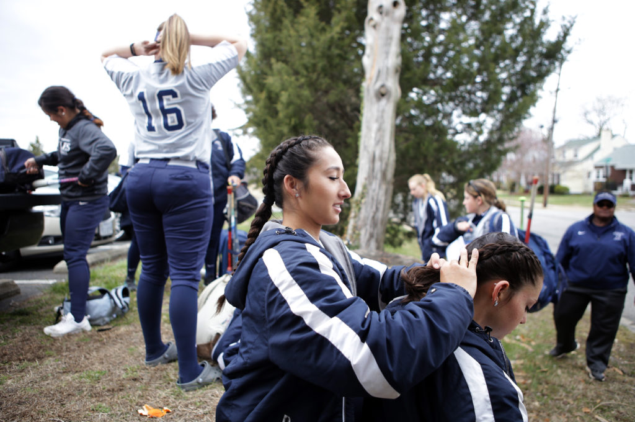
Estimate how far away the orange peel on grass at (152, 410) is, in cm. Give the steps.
Edge pixels: (138, 409), (166, 413)
Physical span ≈ 15.3 cm
Apparent span = sqrt((166 - 138)^2 + (413 - 409)^2) = 28 px
Focal length ≈ 410 px
Depth = focal length * physical span / apparent span = 410 * 15.3 / 28 = 224.0 cm
